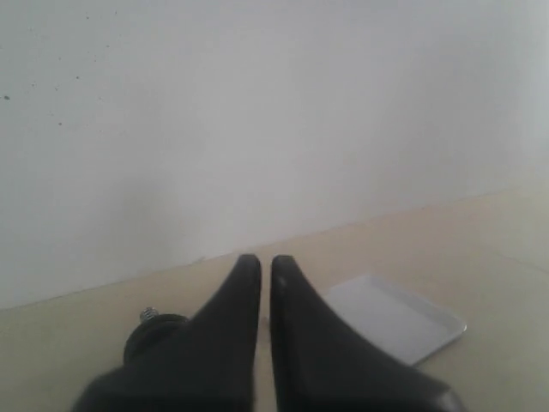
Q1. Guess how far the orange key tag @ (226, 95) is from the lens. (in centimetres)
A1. orange key tag not found

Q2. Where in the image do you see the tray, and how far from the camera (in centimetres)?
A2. (395, 318), 63.7 centimetres

